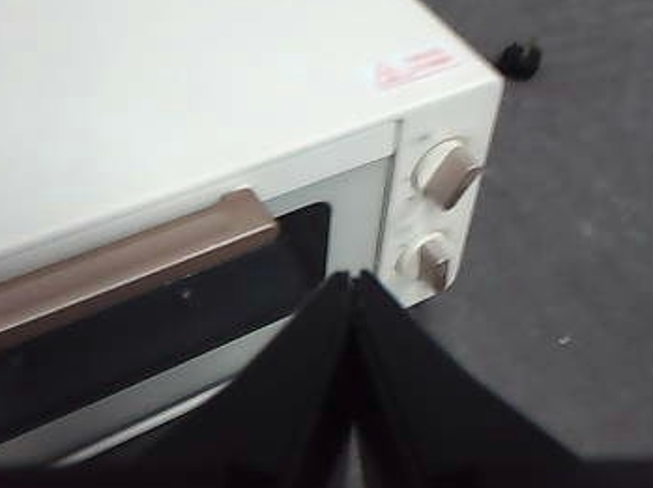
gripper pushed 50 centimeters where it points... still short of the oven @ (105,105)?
No
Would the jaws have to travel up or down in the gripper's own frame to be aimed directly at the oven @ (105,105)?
Down
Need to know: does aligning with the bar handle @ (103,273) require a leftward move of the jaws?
Yes
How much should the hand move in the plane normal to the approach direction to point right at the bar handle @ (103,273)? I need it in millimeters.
99 millimeters to the left / 101 millimeters down
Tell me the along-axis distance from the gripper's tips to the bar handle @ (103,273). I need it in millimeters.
Approx. 190 millimeters
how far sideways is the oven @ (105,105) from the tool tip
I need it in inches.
4.5 inches to the left
